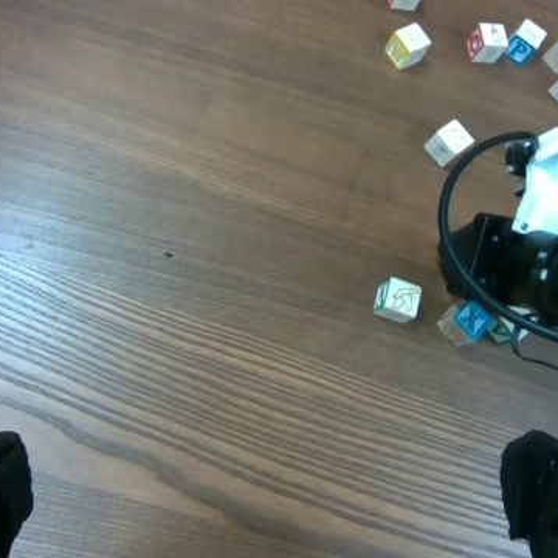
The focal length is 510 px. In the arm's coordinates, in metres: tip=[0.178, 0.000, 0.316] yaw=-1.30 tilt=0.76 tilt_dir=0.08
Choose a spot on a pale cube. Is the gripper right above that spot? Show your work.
Pale cube: at (400, 295)
Going straight down, the gripper lands at: (202, 435)
Offset right in the image ≈ 0.165 m
Offset up in the image ≈ 0.119 m
Image right, in the arm's axes = (cos(yaw), sin(yaw)) = (cos(-1.30), sin(-1.30)) = (0.267, -0.964)
Image up, in the arm's axes = (-sin(yaw), cos(yaw)) = (0.964, 0.267)
Move = offset right × image right + offset up × image up = 0.165 × (0.267, -0.964) + 0.119 × (0.964, 0.267) = (0.159, -0.127) m
Target = tip + move = (0.178, 0.000) + (0.159, -0.127) = (0.337, -0.127) m
Distance to move = √(0.159² + (-0.127)²) = 0.203 m
Lined up (within 0.02 m)? 0.203 ≥ 0.02, so no
